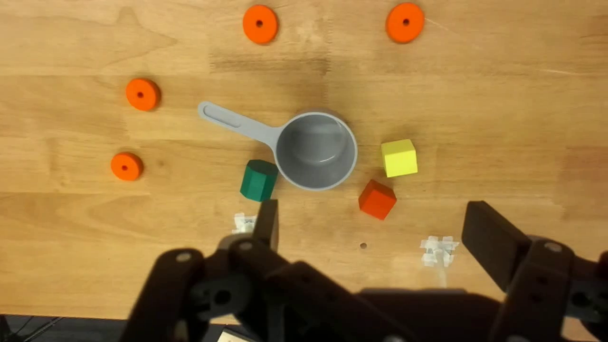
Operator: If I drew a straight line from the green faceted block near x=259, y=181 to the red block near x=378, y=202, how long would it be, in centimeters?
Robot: Approximately 14.0 cm.
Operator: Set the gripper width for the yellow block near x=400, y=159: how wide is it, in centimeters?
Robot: Approximately 3.6 cm.
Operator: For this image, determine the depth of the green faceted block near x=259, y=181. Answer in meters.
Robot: Approximately 0.398 m.
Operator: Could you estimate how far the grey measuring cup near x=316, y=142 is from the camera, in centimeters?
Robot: Approximately 41.3 cm.
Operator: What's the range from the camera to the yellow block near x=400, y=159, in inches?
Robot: Approximately 15.2 in.
